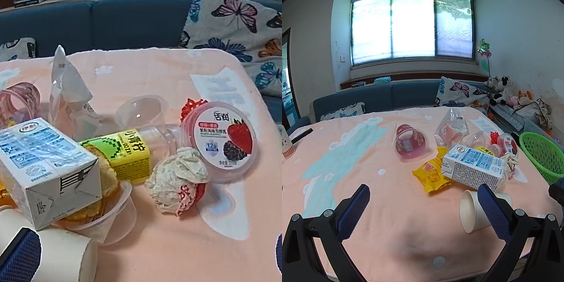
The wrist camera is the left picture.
[request] How far does the crumpled wrapper seen at column 179, row 186 sit from the strawberry yogurt cup seen at column 224, row 139? I need it in centimetres. A rough figure will do. Answer in JSON.
[reply] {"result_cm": 9}
[request] Which of these two is further from the camera: the blue-and-white milk carton seen at column 41, row 165, the strawberry yogurt cup seen at column 224, row 139? Answer in JSON.
[reply] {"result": "strawberry yogurt cup"}
[request] Any idea how wide the crumpled wrapper seen at column 179, row 186 is? I need it in centimetres. A rough figure will do. Answer in JSON.
[reply] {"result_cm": 6}
